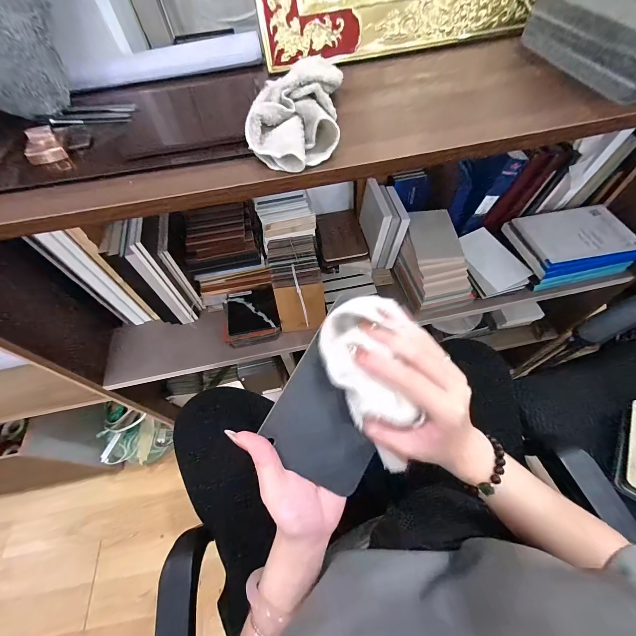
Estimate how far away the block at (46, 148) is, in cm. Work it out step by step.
Endpoints: (24, 154), (68, 154)
Real size ≈ 4.8 cm
Size in the image = 68 - 24 = 44 px
Focal length ≈ 290 px
Depth = focal length × real size / size in the image = 290 × 4.8 / 44 = 31.6 cm
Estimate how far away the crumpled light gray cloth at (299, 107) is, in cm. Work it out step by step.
Endpoints: (298, 61), (297, 173)
Real size ≈ 11.9 cm
Size in the image = √((298 - 297)² + (173 - 61)²) = 112 px
Depth = focal length × real size / size in the image = 290 × 11.9 / 112 = 30.8 cm
